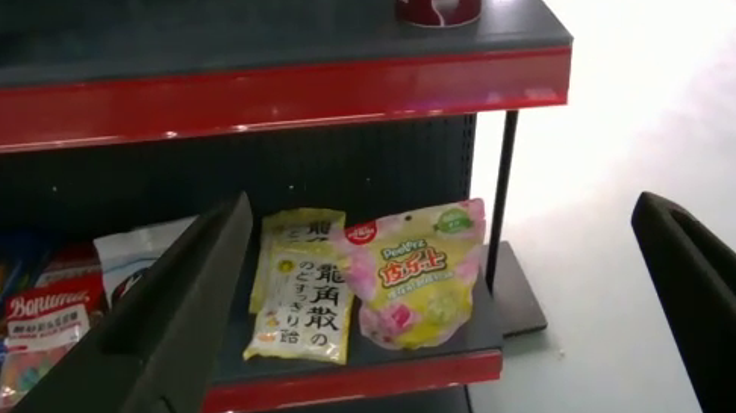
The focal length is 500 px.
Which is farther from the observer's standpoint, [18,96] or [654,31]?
[654,31]

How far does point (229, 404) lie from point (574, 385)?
797 millimetres

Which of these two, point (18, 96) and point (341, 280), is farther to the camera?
point (341, 280)

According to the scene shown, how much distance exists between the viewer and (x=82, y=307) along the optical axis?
0.68m

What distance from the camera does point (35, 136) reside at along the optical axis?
1.151 feet

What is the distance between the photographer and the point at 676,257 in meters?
0.10

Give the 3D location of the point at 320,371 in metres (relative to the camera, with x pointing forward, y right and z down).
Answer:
(0.637, -0.059, 0.213)

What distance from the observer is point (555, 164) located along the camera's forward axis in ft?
5.28

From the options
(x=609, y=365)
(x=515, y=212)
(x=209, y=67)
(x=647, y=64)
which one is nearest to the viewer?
(x=209, y=67)

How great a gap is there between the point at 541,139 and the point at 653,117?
43.8 cm

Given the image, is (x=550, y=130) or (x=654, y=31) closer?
(x=550, y=130)

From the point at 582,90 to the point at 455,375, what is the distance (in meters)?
1.56

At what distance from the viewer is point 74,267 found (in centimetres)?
78.2

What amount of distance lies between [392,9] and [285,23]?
84 millimetres

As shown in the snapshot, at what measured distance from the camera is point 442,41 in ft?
1.14

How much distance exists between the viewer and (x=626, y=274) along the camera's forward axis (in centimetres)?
128.5

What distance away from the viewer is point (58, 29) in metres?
0.41

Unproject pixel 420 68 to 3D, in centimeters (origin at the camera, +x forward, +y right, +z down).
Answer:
(34.1, 3.7, -9.3)

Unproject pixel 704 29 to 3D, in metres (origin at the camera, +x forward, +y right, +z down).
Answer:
(2.111, 1.481, -0.777)

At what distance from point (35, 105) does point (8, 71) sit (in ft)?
0.12

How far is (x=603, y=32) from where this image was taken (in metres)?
2.12

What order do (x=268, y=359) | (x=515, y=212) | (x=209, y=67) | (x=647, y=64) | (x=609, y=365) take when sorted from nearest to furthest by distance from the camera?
(x=209, y=67) → (x=268, y=359) → (x=609, y=365) → (x=515, y=212) → (x=647, y=64)

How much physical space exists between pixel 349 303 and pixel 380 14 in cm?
41.5
